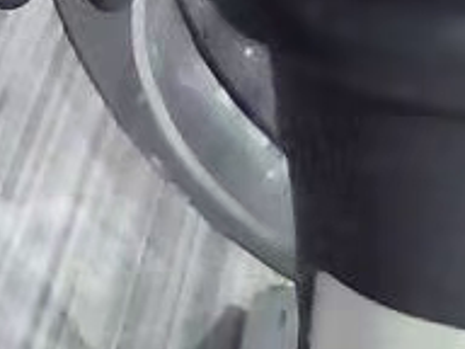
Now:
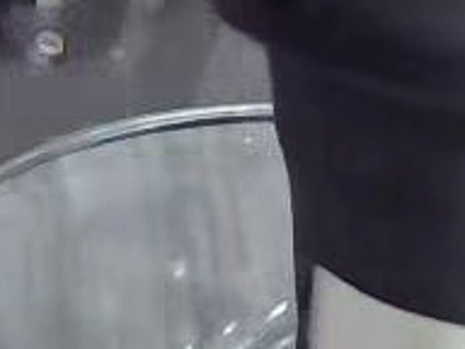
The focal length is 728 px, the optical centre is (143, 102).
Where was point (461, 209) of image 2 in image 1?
on the gripper
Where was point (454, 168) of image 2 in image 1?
on the gripper
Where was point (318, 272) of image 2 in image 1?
on the gripper
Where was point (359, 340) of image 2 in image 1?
on the gripper
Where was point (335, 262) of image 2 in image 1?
on the gripper
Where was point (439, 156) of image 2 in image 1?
on the gripper
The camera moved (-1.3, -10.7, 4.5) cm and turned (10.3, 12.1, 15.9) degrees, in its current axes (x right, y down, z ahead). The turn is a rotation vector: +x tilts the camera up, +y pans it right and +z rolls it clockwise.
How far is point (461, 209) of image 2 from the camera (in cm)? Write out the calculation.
Same point in image 1: it moves with the camera, so can't triangulate
Estimated depth ~ 6.5 cm
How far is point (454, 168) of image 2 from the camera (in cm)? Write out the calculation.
Same point in image 1: it moves with the camera, so can't triangulate
Estimated depth ~ 6.3 cm
